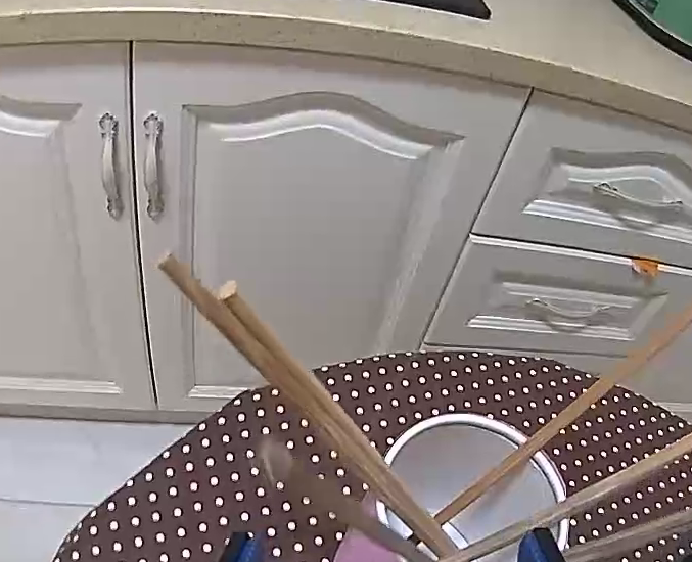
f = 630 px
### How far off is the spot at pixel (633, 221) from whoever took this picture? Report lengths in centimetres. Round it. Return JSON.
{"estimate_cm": 75}

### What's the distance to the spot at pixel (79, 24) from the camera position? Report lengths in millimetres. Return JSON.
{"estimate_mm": 508}

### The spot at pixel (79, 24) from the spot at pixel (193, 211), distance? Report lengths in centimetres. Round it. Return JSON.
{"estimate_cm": 26}

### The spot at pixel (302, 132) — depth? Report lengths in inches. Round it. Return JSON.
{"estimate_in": 25}

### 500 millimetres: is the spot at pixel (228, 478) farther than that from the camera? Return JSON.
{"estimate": false}

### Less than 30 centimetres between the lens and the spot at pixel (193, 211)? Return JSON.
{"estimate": false}

